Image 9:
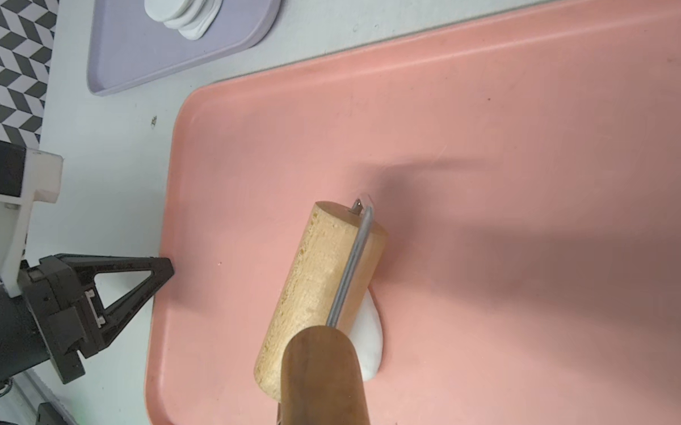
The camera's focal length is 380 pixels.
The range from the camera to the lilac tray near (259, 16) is 30 centimeters.
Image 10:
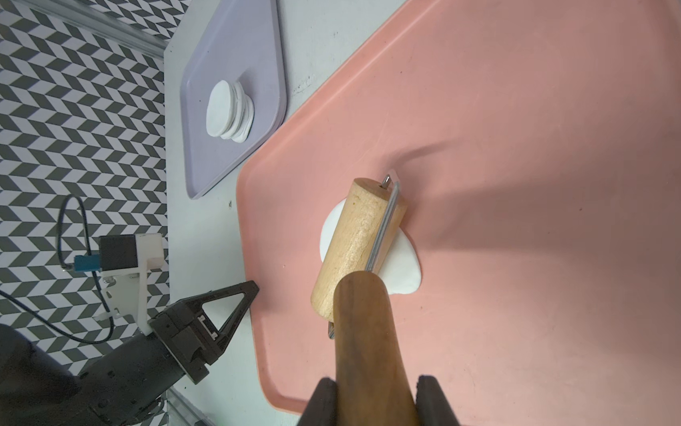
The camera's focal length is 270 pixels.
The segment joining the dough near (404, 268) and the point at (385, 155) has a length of 8 centimeters.
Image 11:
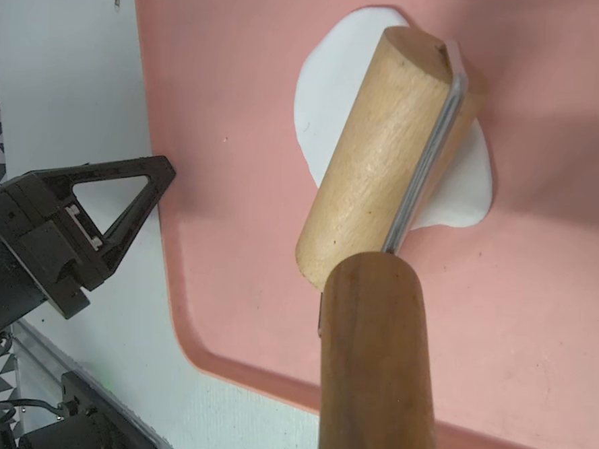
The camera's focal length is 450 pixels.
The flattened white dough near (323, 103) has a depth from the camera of 22 centimeters.
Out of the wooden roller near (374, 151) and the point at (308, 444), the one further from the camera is the point at (308, 444).
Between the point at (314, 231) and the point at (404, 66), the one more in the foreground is the point at (404, 66).
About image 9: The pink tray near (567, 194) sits 18 centimeters from the camera.
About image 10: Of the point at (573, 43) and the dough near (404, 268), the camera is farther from the dough near (404, 268).
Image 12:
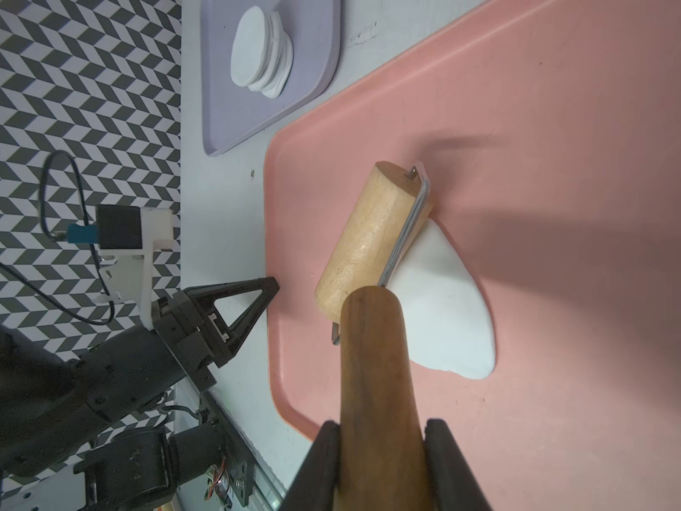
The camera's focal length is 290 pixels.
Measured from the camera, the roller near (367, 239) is 17 centimeters away.
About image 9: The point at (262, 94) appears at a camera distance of 30 centimeters.
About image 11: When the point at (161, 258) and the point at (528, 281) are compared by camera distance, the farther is the point at (161, 258).
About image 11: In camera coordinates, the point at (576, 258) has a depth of 15 centimeters.
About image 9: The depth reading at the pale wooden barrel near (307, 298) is 17 centimeters.
